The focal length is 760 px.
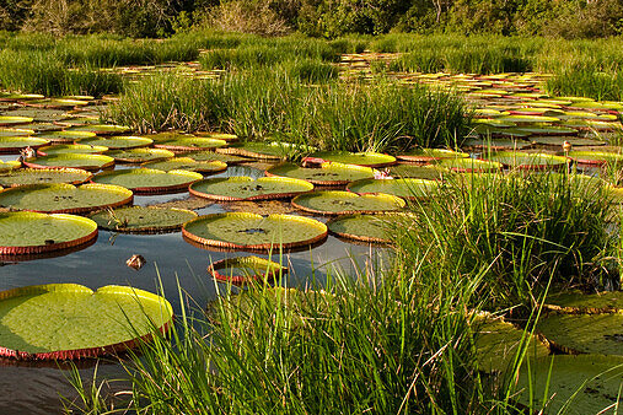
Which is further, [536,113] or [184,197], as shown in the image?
[536,113]

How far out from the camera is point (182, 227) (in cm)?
388

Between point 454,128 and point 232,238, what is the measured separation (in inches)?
129

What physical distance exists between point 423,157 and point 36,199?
2809mm

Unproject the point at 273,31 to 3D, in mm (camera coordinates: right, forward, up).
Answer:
(-1100, 21183, 4864)

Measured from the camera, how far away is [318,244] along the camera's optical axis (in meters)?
3.68

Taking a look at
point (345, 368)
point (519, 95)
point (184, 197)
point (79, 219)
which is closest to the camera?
point (345, 368)

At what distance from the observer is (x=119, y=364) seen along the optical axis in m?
2.38

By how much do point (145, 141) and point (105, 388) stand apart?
13.8 feet

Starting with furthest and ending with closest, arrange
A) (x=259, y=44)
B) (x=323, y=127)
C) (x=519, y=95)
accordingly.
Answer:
(x=259, y=44) > (x=519, y=95) > (x=323, y=127)

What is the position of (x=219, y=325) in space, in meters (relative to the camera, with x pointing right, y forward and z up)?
(-0.27, 2.20, -0.35)

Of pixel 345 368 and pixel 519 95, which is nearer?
pixel 345 368

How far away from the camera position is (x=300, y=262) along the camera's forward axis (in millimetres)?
3398

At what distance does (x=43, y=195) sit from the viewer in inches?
172

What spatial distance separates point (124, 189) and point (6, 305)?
6.13ft

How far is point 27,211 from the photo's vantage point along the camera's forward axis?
388 centimetres

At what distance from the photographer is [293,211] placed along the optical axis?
4.31 metres

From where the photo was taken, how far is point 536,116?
7924mm

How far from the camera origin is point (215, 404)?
1.65m

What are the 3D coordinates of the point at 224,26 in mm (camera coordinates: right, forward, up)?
(-2618, 22514, 5368)

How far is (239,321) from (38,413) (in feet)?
2.36

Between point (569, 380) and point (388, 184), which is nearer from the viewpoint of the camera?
point (569, 380)

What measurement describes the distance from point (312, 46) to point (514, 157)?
11.2m
